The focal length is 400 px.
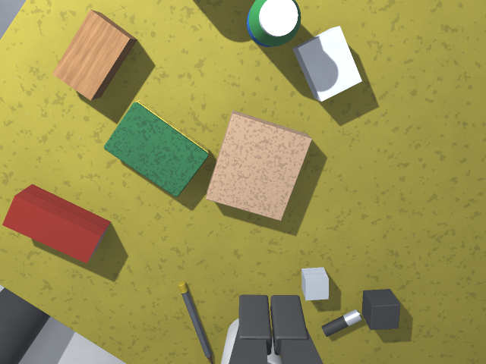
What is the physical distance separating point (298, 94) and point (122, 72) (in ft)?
0.604

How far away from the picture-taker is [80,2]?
15.50 inches

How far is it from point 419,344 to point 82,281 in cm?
44.2

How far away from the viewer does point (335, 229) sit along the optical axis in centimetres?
47.8

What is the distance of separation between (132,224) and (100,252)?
5.5cm

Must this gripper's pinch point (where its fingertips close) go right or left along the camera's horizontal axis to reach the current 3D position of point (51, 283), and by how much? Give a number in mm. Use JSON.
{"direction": "left", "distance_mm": 242}

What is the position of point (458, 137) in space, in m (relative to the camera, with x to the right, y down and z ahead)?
(0.241, -0.049, 0.449)

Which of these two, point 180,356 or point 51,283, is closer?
point 51,283

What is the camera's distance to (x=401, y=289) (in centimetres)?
50.7

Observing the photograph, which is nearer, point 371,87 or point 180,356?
point 371,87

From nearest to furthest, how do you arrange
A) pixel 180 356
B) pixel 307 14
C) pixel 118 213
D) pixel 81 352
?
pixel 307 14 < pixel 118 213 < pixel 180 356 < pixel 81 352

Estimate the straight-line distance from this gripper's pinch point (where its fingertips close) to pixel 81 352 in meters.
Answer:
0.723

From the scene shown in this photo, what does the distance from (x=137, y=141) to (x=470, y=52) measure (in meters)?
0.359

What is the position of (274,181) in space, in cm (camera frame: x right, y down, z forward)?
(3.3, -0.1, 42.6)

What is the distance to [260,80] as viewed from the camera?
42.3 cm

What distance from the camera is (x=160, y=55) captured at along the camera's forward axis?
16.20 inches

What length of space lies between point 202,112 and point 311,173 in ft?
0.457

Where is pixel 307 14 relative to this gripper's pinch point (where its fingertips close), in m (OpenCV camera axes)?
(0.055, -0.212, 0.260)

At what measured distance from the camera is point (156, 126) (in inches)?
16.09

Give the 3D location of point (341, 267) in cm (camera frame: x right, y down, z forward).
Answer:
(12.1, 10.6, 49.5)

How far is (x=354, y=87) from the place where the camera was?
428 millimetres

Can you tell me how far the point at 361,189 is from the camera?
0.464m

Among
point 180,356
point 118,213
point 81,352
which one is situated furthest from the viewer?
point 81,352

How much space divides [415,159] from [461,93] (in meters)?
0.083

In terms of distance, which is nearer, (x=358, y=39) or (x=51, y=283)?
(x=358, y=39)

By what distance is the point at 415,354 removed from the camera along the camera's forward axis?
539 mm

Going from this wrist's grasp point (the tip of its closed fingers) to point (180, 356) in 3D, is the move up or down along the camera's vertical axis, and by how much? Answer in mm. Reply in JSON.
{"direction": "down", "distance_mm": 186}
